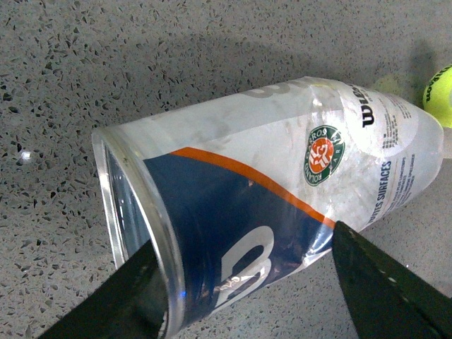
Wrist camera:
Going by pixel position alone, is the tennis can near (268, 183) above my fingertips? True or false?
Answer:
True.
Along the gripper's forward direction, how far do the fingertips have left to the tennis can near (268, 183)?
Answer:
About 0.6 cm, forward only.
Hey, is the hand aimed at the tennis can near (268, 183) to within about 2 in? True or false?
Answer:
true
